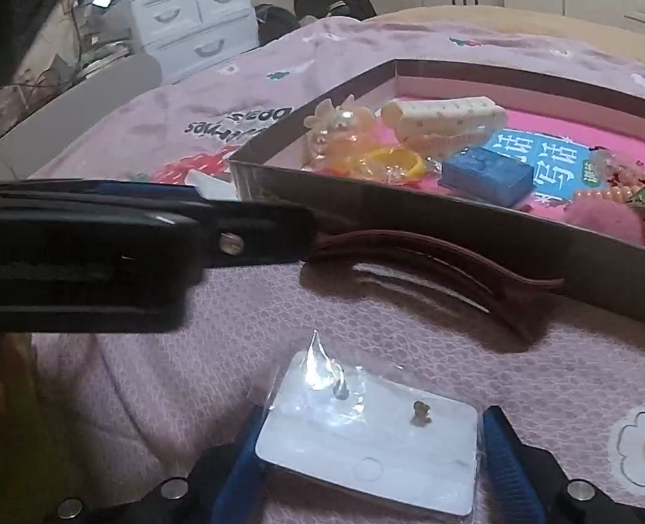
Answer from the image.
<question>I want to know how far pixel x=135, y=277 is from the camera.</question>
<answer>About 7.2 cm</answer>
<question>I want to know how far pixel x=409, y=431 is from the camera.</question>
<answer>About 10.5 cm</answer>
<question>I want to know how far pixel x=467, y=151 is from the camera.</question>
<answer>About 19.5 cm</answer>
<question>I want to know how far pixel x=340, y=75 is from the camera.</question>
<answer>About 41.9 cm</answer>
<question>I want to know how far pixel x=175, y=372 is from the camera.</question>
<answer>About 14.7 cm</answer>
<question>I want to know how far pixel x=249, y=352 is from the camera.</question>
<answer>About 14.9 cm</answer>
